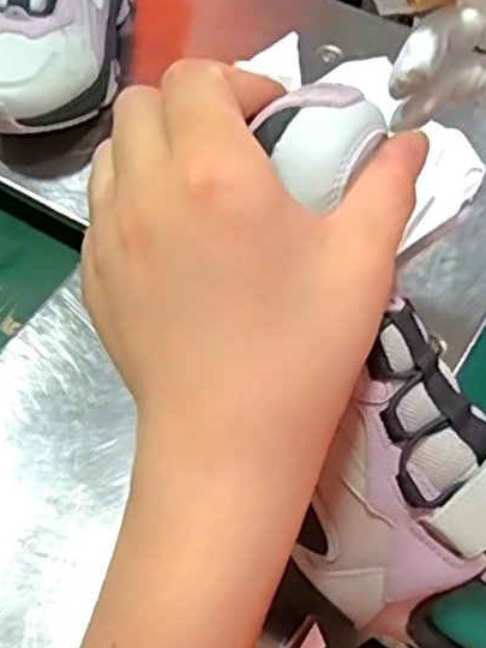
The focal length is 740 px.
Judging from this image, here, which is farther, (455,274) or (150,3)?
(150,3)

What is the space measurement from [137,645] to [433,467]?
0.12m

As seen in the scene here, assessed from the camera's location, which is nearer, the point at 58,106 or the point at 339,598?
the point at 339,598

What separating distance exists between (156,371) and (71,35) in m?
0.39

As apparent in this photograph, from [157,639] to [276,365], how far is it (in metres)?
0.08

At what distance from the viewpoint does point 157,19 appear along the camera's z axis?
2.038ft

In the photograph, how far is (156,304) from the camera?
0.20 m

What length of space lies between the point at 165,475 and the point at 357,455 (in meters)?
0.08

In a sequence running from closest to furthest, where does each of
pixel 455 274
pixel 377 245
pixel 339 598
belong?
pixel 377 245
pixel 339 598
pixel 455 274

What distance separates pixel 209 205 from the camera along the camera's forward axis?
193mm

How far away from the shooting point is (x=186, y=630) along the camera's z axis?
0.636ft

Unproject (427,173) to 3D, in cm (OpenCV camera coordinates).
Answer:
(11.9, -9.6, 49.7)

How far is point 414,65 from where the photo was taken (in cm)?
28.8

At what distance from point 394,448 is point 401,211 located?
3.13 inches

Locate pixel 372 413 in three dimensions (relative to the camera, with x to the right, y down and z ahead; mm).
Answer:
(43, 31, 249)

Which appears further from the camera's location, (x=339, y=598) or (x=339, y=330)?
(x=339, y=598)

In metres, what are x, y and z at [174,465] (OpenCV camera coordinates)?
(-0.019, 0.040, 0.203)

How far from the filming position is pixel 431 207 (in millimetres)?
484

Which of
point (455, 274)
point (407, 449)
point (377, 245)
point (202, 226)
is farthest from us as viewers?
point (455, 274)

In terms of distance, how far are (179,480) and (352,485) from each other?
0.08 metres

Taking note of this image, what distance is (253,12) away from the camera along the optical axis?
0.62 metres

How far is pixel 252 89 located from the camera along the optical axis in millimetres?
239

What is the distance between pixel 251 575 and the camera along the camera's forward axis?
19.3cm
